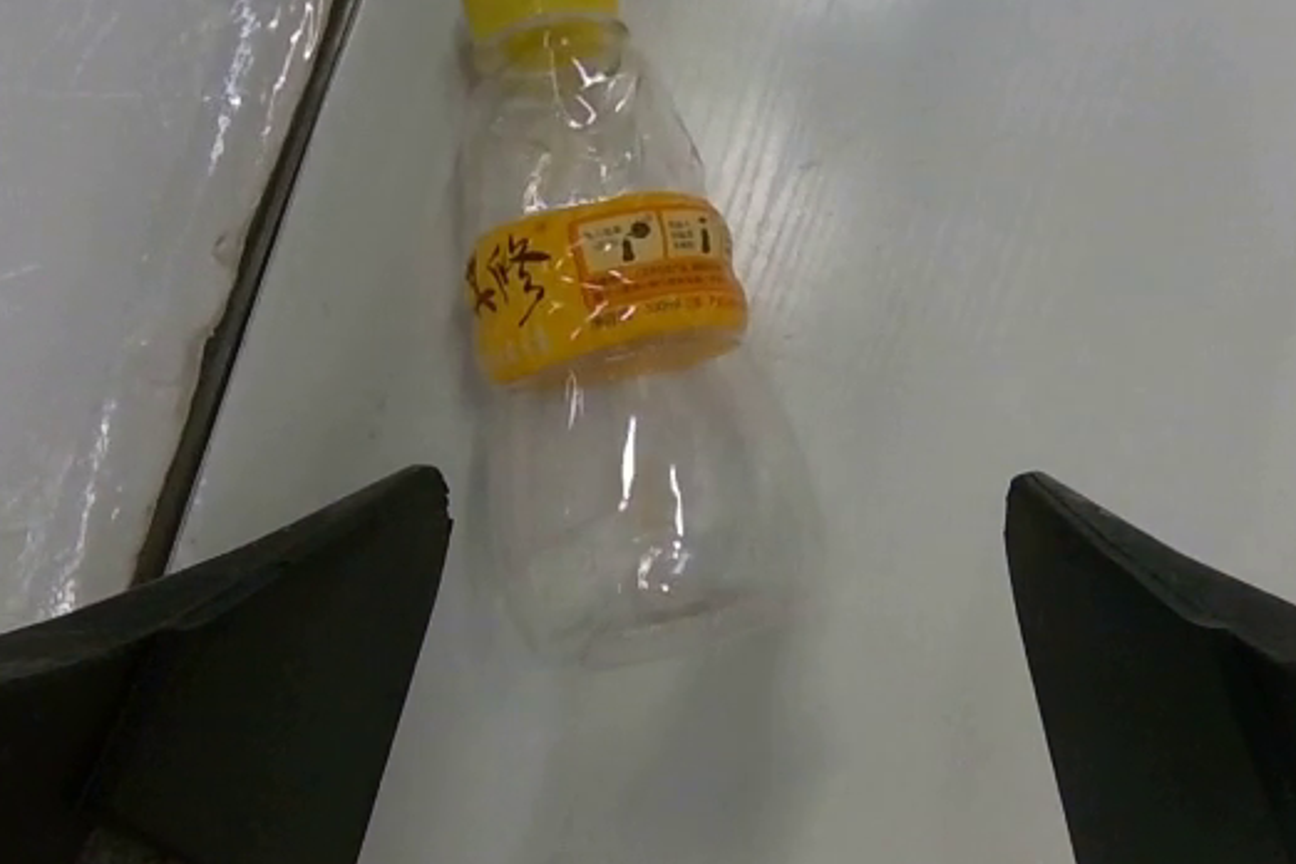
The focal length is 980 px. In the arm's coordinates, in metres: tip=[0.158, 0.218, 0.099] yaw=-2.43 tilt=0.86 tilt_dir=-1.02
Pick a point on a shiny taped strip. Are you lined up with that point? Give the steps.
Shiny taped strip: pixel (167, 152)
Going straight down, the gripper lands at: (671, 438)
Error right in the picture ≈ -0.111 m
Error up in the picture ≈ 0.066 m
Picture right, in the arm's axes = (cos(yaw), sin(yaw)) = (cos(-2.43), sin(-2.43)) = (-0.757, -0.653)
Picture up, in the arm's axes = (-sin(yaw), cos(yaw)) = (0.653, -0.757)
Move = error right × picture right + error up × picture up = -0.111 × (-0.757, -0.653) + 0.066 × (0.653, -0.757) = (0.127, 0.023) m
Target = tip + move = (0.158, 0.218) + (0.127, 0.023) = (0.285, 0.241) m
Distance to move = √(0.127² + 0.023²) = 0.129 m
Lined up (within 0.02 m)? 0.129 ≥ 0.02, so no
